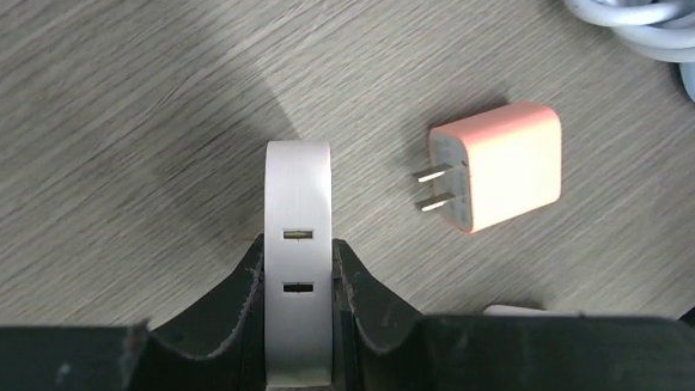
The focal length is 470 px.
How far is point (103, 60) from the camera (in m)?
0.14
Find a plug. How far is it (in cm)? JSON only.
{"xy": [494, 171], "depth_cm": 17.3}
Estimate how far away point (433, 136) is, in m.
0.19
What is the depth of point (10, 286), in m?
0.15
